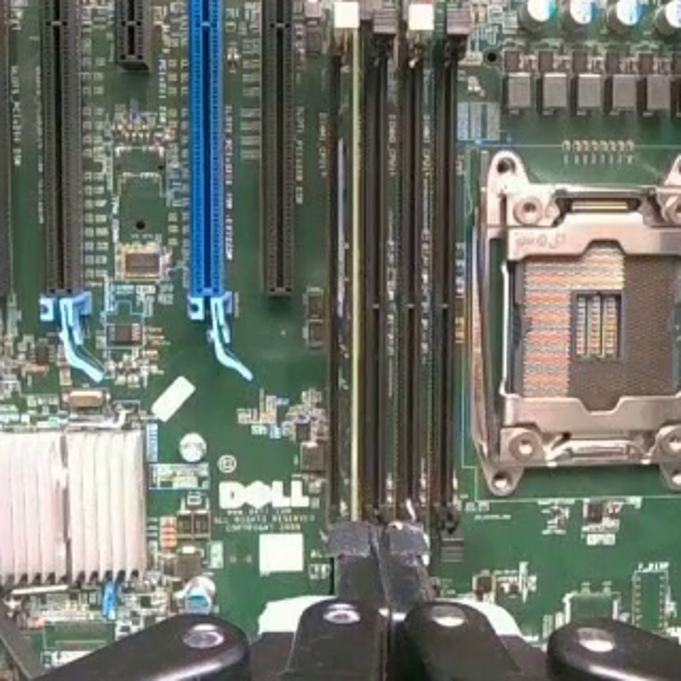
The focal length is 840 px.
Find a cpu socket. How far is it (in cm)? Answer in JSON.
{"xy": [601, 273], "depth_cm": 24.9}
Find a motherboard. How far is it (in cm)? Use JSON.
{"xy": [350, 130], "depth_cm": 24.2}
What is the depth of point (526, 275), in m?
0.248
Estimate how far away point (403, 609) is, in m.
0.119
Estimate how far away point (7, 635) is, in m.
0.238
